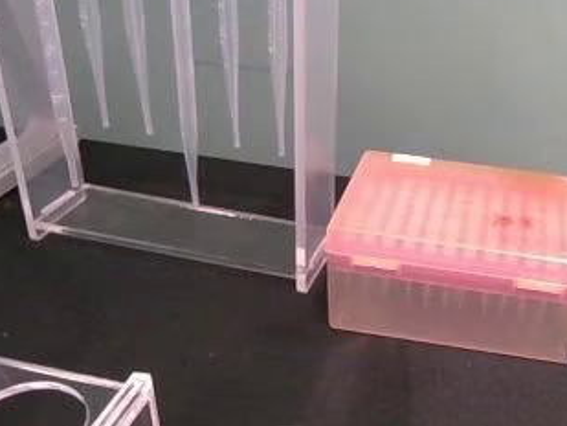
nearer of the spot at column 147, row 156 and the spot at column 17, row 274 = The spot at column 17, row 274.
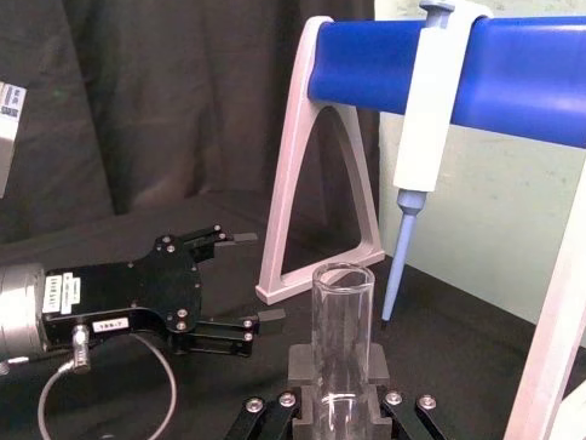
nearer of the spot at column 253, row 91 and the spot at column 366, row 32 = The spot at column 366, row 32.
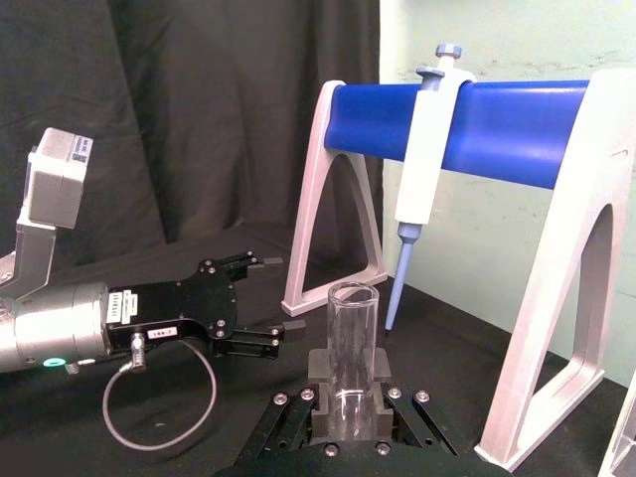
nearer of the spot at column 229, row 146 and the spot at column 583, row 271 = The spot at column 583, row 271.
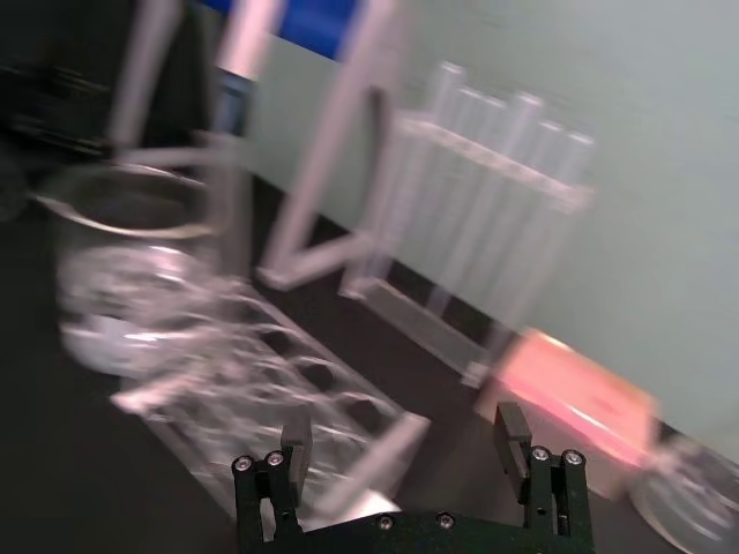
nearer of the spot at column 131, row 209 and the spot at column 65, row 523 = The spot at column 65, row 523.
